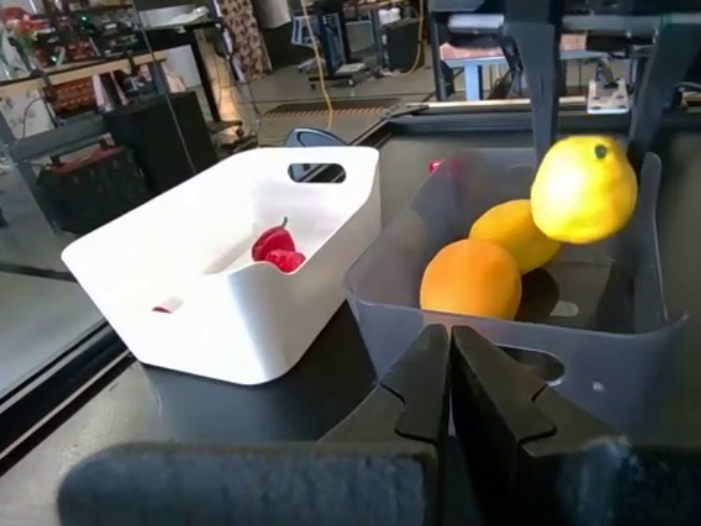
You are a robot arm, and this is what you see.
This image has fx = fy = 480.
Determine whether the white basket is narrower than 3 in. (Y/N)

N.

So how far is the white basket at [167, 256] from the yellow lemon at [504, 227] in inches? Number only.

9.6

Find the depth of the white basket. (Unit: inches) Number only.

13.7

